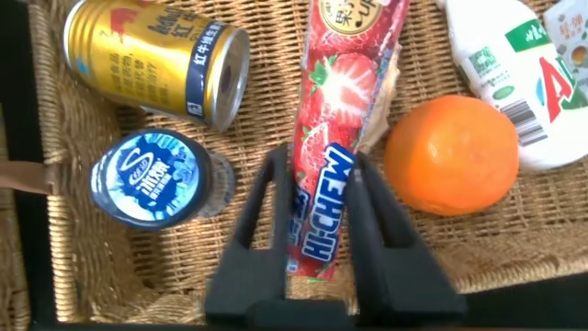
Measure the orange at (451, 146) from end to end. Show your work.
Actual size ≈ 6.8 cm
Opposite edges: (451, 96), (451, 215)
Size in pixels = 215 - 96 = 119 px
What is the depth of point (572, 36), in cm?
21.3
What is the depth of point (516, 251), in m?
0.18
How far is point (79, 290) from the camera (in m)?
0.16
